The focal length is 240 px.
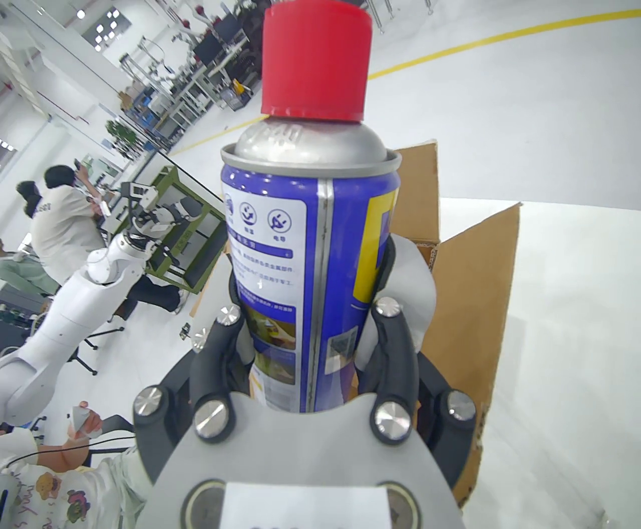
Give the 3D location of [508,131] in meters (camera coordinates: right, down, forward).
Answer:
(1.076, -0.663, 1.209)

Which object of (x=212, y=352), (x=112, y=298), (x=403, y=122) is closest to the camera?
(x=212, y=352)

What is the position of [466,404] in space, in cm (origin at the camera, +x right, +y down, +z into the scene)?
(4.7, 4.5, 6.7)

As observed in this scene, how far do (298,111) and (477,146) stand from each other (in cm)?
164.6

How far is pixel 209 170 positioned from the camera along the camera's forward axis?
3.531m

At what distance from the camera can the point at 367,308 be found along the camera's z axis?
0.098 m

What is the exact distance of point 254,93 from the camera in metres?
4.158

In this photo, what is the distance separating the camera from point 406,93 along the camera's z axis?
185.1 cm

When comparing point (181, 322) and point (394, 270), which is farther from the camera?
point (181, 322)

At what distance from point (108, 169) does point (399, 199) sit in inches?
271.55

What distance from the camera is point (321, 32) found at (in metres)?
0.060

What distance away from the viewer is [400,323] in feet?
0.254

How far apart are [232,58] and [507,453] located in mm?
5178

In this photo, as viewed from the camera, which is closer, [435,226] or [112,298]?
[435,226]

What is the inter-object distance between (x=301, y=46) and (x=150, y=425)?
113mm

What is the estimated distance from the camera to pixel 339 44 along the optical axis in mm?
62

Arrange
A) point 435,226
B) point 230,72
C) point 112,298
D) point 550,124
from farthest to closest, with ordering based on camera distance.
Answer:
point 230,72 > point 550,124 > point 112,298 > point 435,226

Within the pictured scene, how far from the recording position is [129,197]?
0.486 meters

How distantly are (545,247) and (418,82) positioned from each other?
2.065 meters

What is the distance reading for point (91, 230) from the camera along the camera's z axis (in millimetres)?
1589

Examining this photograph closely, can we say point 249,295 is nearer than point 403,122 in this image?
Yes

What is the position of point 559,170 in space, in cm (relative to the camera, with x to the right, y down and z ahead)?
(113.0, -37.8, 98.0)

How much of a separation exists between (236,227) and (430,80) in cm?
233.8
